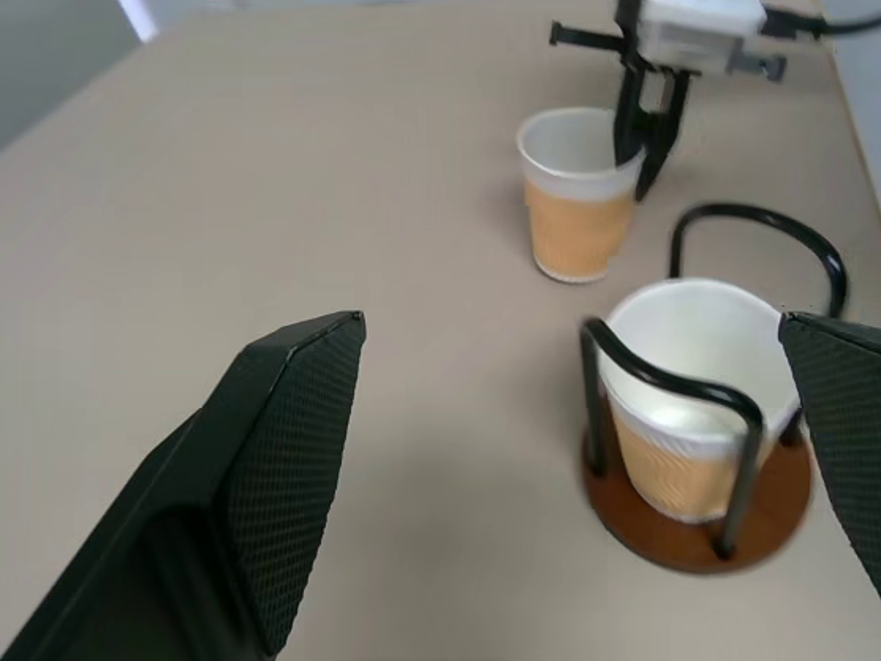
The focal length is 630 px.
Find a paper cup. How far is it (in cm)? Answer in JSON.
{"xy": [578, 195], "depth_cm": 33.3}
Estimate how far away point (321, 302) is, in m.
0.413
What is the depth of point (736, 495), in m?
0.227
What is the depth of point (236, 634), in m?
0.065
